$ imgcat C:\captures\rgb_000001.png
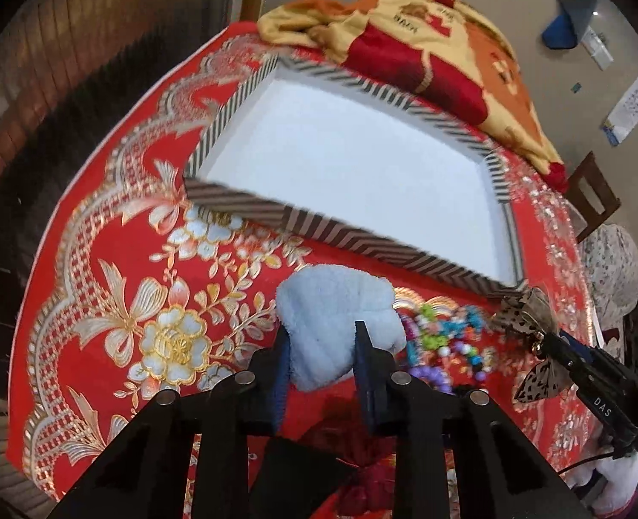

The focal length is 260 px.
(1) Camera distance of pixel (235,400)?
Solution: Roughly 6.6 cm from the viewpoint.
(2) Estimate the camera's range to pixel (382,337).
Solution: Looks like 12.2 cm.
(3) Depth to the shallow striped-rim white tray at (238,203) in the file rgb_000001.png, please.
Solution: Somewhere near 17.4 cm.
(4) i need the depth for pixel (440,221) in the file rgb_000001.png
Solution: Maybe 25.2 cm.
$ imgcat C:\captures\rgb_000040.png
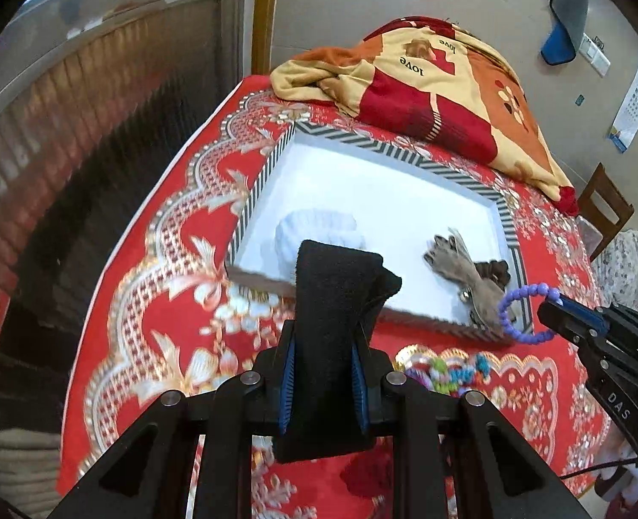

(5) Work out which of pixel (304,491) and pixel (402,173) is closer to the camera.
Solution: The closer one is pixel (304,491).
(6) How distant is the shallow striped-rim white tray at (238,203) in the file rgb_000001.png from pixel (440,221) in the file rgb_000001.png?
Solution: 19.8 cm or so.
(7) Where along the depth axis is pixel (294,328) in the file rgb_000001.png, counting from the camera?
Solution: It's about 10.8 cm away.
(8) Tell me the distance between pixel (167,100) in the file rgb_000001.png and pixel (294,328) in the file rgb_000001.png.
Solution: 30.2 cm
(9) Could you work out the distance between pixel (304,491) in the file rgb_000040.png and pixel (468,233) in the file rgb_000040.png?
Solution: They're about 35.0 cm apart.
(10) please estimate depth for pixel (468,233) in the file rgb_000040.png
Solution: Estimated at 31.4 cm.
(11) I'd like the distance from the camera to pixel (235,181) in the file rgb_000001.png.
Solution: Roughly 20.5 cm.
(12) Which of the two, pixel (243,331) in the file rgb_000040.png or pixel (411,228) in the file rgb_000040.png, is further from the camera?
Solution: Probably pixel (411,228) in the file rgb_000040.png.
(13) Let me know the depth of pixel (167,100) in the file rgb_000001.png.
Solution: Roughly 23.0 cm.
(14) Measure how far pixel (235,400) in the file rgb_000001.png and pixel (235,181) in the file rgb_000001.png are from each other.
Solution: Roughly 18.1 cm.
